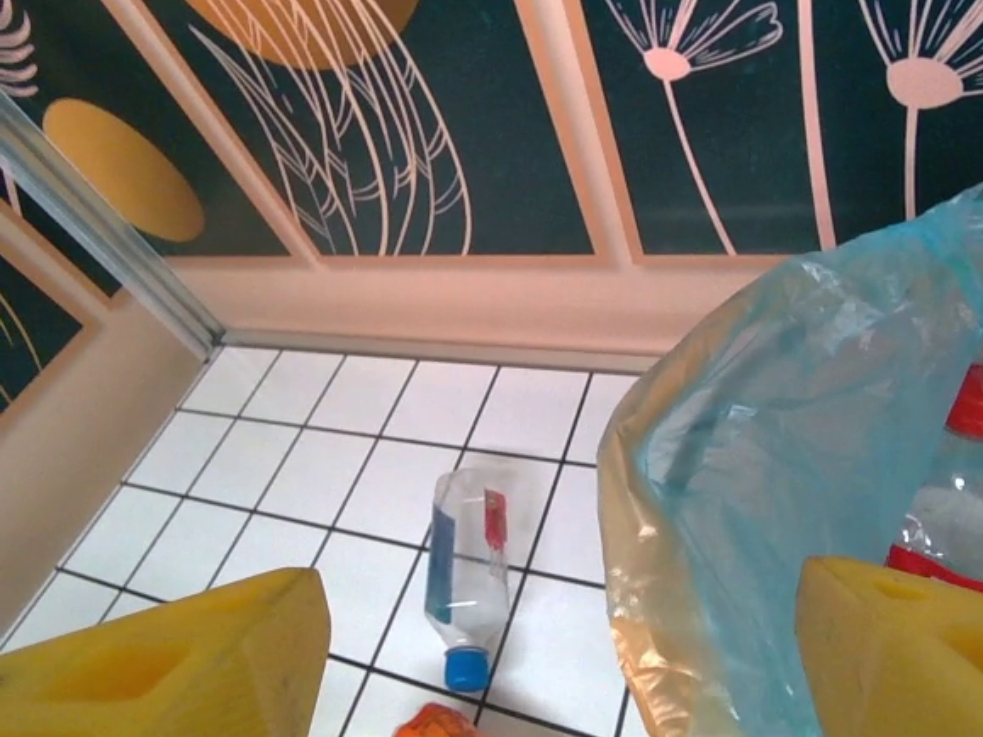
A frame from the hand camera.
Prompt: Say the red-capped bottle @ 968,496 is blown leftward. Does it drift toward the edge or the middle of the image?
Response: the middle

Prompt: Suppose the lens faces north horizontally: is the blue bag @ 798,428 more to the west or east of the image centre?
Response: east

